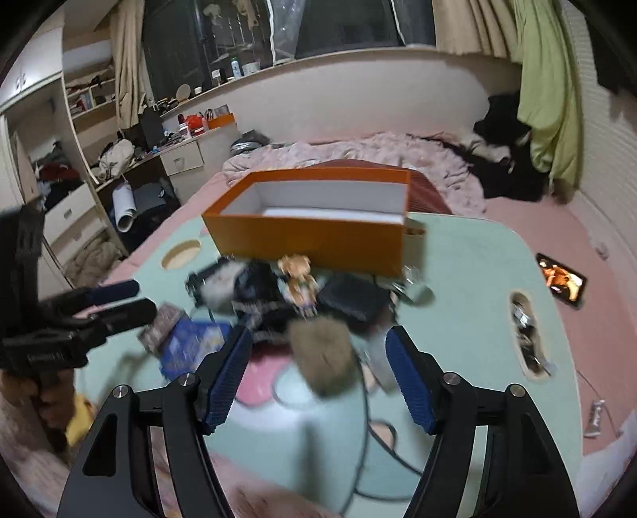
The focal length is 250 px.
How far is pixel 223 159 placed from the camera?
1.334m

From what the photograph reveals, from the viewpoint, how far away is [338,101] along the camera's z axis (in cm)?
114.8

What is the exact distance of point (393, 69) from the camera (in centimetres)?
93.2

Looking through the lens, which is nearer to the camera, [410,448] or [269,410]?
[410,448]

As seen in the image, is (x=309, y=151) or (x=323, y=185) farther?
(x=309, y=151)

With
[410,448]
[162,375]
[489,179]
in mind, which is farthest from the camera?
[489,179]

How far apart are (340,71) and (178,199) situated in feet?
4.215

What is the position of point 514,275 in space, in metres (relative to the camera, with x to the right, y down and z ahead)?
(0.223, 0.008, 0.215)

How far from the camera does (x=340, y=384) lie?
171mm

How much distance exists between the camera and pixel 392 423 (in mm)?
140

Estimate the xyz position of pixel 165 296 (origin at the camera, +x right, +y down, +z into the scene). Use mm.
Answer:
(-205, 36, 283)

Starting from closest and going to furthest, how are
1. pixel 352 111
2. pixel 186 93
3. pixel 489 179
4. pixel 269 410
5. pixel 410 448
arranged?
1. pixel 410 448
2. pixel 269 410
3. pixel 489 179
4. pixel 352 111
5. pixel 186 93

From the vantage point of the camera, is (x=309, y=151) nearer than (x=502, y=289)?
No

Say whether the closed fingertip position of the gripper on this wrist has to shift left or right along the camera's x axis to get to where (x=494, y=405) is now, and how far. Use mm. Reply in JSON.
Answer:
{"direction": "right", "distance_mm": 57}

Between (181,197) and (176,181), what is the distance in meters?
0.116

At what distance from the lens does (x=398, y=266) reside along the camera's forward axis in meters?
0.237

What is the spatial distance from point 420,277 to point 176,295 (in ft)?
0.946

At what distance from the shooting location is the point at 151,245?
816 mm

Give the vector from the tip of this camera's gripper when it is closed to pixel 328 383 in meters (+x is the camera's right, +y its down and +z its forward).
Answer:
(0.007, 0.048, 0.041)

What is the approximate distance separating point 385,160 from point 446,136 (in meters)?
0.782

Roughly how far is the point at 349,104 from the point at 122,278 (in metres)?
1.367

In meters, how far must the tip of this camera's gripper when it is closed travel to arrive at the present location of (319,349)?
0.040

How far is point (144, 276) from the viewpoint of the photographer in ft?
1.088

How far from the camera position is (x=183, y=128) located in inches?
43.67

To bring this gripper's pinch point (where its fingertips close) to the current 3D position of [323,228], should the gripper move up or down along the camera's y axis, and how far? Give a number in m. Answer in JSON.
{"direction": "up", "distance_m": 0.075}

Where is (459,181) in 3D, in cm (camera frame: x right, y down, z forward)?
(50.3, -30.9, 73.4)

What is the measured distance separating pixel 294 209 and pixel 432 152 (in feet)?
2.908
